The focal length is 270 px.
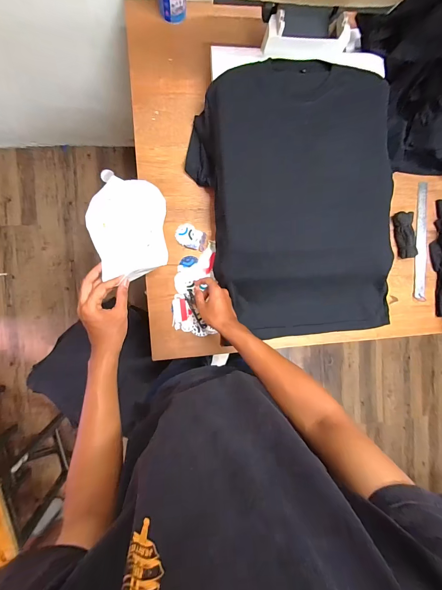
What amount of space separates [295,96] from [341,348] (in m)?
1.35

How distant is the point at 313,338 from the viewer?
74.8cm

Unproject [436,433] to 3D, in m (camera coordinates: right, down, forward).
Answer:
(1.379, 0.885, 1.708)

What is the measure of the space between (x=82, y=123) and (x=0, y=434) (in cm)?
170.9

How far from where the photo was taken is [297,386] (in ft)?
1.37

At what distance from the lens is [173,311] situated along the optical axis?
683 millimetres

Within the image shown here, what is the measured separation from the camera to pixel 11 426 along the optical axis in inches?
52.83

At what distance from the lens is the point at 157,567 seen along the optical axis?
8.35 inches

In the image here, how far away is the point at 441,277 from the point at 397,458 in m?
1.48

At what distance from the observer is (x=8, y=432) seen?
132.8cm

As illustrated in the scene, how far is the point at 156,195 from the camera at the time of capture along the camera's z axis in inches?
20.74

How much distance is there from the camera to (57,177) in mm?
1362

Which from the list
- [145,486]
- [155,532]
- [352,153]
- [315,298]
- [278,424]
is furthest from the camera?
[315,298]

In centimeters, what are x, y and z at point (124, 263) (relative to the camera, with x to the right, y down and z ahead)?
(-18.3, -5.9, 50.5)

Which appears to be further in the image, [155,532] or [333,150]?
[333,150]

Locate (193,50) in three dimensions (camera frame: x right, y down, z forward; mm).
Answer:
(-68, -616, 672)

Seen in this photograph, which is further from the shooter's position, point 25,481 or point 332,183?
point 25,481

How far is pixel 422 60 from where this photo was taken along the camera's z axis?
59.7cm

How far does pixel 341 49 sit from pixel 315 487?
2.777 ft

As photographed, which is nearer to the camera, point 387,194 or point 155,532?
point 155,532

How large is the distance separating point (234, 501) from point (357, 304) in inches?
23.76

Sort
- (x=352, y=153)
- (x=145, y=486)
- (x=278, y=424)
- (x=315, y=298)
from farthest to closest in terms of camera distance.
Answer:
(x=315, y=298), (x=352, y=153), (x=278, y=424), (x=145, y=486)

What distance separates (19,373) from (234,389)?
1.43 metres
